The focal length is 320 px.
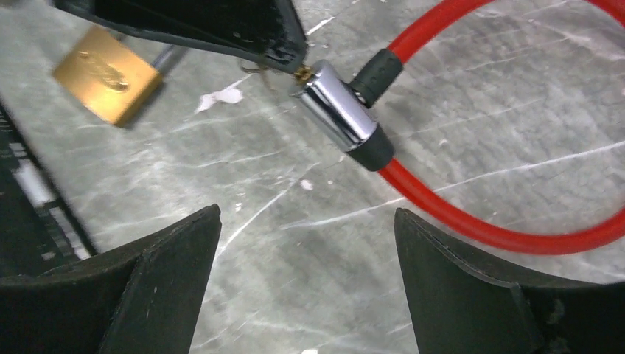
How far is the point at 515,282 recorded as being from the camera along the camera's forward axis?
0.213 feet

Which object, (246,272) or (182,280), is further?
(246,272)

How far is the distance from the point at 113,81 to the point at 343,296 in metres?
0.201

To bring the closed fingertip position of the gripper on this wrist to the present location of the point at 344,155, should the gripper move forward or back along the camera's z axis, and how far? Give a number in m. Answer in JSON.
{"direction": "forward", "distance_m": 0.062}

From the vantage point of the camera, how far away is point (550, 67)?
0.715ft

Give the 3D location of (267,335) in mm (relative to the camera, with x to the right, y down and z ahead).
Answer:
(-32, 100, 199)

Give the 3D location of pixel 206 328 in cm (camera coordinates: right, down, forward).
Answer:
(-7.0, 9.6, 19.9)

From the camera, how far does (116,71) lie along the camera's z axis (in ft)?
0.667

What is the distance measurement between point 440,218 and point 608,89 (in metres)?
0.155

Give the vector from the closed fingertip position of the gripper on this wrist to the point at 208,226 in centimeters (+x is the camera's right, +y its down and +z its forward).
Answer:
(-4.0, 0.3, -1.6)

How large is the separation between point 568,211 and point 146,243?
0.242 m

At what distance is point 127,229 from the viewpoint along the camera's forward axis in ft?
0.679

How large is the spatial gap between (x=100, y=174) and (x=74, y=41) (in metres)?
0.097

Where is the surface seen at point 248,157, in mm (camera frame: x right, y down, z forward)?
(-46, -12, 212)

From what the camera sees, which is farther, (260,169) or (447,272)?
(260,169)

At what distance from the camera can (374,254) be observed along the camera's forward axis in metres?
0.204

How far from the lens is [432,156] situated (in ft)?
0.692

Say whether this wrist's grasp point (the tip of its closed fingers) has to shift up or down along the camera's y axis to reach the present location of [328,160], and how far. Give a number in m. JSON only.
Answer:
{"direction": "up", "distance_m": 0.029}

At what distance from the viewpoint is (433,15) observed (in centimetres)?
16.5

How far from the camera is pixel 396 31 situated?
0.221 meters

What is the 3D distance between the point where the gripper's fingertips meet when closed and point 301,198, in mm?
60

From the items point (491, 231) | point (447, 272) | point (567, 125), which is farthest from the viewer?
point (567, 125)

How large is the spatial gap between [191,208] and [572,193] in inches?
9.83

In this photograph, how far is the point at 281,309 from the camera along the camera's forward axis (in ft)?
0.658

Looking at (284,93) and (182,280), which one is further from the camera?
(284,93)

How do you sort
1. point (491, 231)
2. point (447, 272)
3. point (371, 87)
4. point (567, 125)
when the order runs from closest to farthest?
point (447, 272) < point (371, 87) < point (491, 231) < point (567, 125)

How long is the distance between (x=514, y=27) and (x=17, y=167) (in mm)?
351
